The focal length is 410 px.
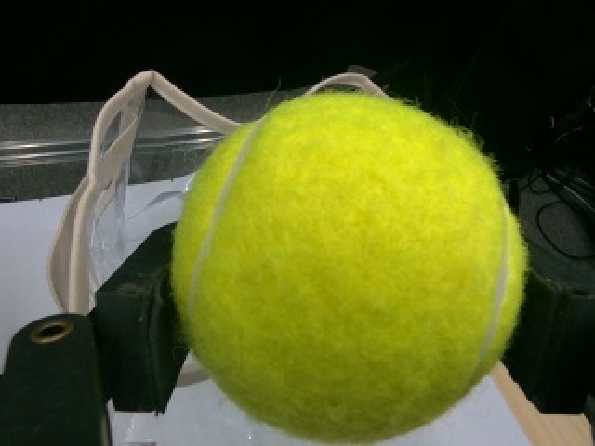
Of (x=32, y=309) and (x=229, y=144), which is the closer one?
(x=229, y=144)

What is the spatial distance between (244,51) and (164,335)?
124.3cm

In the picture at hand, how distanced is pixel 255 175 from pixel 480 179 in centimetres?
3.7

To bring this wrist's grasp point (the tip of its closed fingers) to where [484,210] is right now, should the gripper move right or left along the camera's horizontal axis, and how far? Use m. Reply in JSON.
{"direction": "right", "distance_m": 0.021}

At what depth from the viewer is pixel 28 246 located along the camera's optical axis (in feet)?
1.188

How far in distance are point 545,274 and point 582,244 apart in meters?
1.743

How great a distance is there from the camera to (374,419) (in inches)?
2.54

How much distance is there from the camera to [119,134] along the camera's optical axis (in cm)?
25.4

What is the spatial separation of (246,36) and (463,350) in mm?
1229

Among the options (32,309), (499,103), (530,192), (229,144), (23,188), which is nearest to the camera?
(229,144)

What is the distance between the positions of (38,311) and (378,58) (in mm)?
1308

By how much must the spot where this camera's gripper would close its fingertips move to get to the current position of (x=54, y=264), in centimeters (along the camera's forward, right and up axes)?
(7.7, -12.3, -1.3)

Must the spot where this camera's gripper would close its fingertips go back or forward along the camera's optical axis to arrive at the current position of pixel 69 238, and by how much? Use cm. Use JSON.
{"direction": "forward", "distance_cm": 8.6}

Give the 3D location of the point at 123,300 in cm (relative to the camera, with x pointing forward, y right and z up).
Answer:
(6.7, -2.9, -1.3)

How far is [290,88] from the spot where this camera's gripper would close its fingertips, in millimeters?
1349

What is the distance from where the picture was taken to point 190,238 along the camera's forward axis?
0.224 ft

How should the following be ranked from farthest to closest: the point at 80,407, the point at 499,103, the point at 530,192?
the point at 530,192, the point at 499,103, the point at 80,407

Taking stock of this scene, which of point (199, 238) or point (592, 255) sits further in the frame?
point (592, 255)

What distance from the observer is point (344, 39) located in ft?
4.144

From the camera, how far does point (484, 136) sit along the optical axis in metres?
1.490

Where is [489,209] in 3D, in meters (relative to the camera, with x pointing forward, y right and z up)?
(0.065, 0.031, 0.002)

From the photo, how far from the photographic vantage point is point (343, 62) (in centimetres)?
134.4

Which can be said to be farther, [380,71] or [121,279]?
[380,71]

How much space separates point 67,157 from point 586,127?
188.9 cm

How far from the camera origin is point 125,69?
1.125 m

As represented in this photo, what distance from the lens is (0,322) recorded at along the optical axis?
323 millimetres

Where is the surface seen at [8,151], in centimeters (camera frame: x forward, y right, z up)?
(116.2, -83.8, 20.8)
